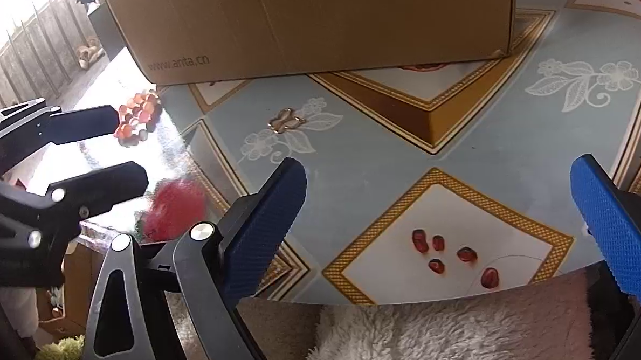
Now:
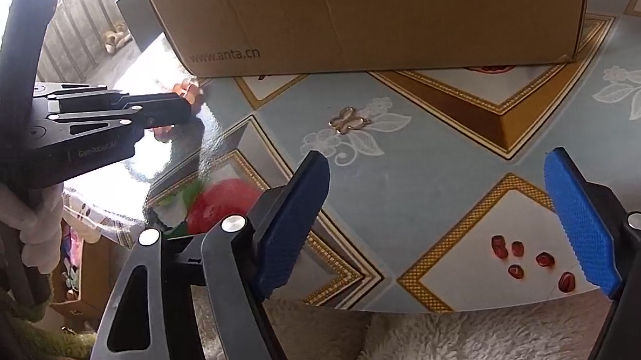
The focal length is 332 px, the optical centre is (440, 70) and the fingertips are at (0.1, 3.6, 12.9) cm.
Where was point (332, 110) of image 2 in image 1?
[272, 111]
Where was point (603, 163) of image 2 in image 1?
[533, 157]
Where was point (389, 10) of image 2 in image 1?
[320, 13]
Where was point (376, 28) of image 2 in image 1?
[310, 31]
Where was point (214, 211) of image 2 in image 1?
[165, 210]
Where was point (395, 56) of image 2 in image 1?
[331, 58]
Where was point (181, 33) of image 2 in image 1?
[140, 43]
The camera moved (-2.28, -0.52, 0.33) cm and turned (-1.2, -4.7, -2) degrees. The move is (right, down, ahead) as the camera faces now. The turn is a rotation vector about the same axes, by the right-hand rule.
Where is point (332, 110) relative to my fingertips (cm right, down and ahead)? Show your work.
Match in image 1: (272, 111)
Lens distortion: too large to triangulate
Estimated depth ≈ 17.9 cm
Right of the camera ≈ -6.1 cm
Down from the camera ≈ 2.2 cm
From the fingertips = (right, down, depth) − fingertips = (-6.1, 2.2, 17.9) − (0.1, 3.6, 12.9) = (-6.2, -1.4, 5.0) cm
Between the fingers? no
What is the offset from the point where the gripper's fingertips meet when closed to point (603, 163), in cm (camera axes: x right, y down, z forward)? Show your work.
Match in image 1: (533, 157)
Lens distortion: too large to triangulate
Estimated depth ≈ 13.1 cm
Right of the camera ≈ 7.3 cm
Down from the camera ≈ 4.1 cm
From the fingertips = (right, down, depth) − fingertips = (7.3, 4.1, 13.1) − (0.1, 3.6, 12.9) = (7.2, 0.5, 0.2) cm
Between the fingers? no
